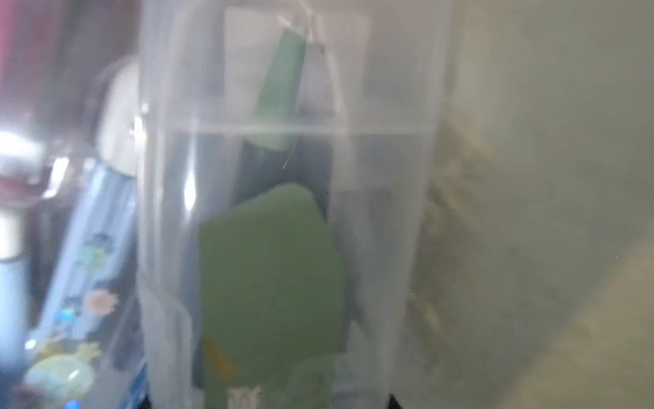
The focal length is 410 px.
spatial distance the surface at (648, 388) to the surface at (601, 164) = 5.7 cm
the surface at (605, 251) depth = 11.8 cm
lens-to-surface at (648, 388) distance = 12.2 cm
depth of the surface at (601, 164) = 11.4 cm
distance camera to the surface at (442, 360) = 12.7 cm
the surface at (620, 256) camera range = 11.7 cm
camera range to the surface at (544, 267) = 12.0 cm
